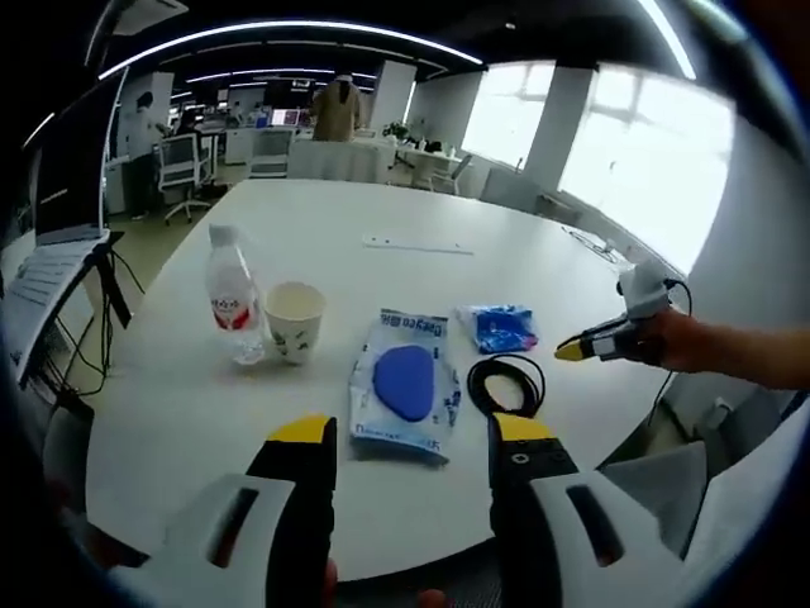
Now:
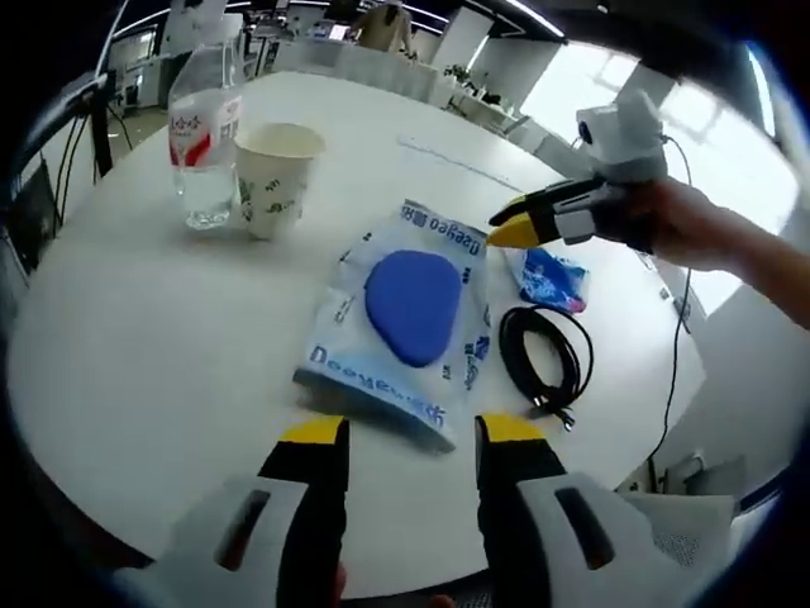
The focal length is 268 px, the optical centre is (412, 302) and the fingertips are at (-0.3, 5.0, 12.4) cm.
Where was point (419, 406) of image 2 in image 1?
[422, 442]
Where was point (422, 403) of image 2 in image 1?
[424, 440]
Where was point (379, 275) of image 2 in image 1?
[379, 371]
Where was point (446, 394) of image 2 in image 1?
[438, 432]
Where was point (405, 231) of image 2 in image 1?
[387, 334]
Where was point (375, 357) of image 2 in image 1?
[390, 422]
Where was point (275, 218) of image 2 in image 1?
[304, 351]
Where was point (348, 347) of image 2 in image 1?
[374, 420]
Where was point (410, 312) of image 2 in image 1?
[404, 389]
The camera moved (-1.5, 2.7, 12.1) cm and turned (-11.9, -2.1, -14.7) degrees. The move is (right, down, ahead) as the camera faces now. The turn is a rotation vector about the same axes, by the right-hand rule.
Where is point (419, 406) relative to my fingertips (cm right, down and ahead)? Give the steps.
Match in image 1: (422, 442)
Lens distortion: too large to triangulate
Depth by eye ≈ 15.0 cm
Right of the camera ≈ 0.4 cm
Down from the camera ≈ 6.1 cm
From the fingertips = (right, down, depth) - fingertips = (0.4, 6.1, 15.0) - (-0.3, 5.0, 12.4) = (0.7, 1.1, 2.6) cm
Between the fingers? no
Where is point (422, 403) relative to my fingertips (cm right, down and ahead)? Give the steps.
Match in image 1: (424, 440)
Lens distortion: too large to triangulate
Depth by eye ≈ 15.4 cm
Right of the camera ≈ 0.6 cm
Down from the camera ≈ 6.1 cm
From the fingertips = (right, down, depth) - fingertips = (0.6, 6.1, 15.4) - (-0.3, 5.0, 12.4) = (0.9, 1.1, 3.0) cm
Between the fingers? no
